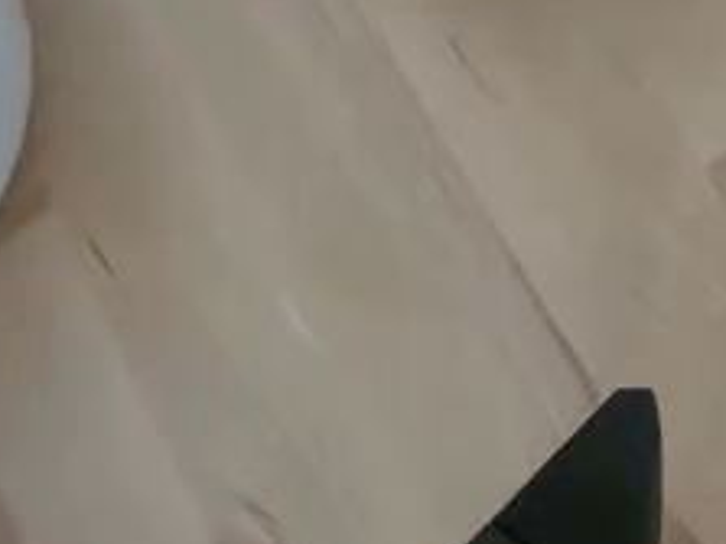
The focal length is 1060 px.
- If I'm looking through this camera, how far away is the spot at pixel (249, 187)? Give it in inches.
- 10.6 in
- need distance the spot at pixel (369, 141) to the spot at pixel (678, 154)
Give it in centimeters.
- 7.5 cm
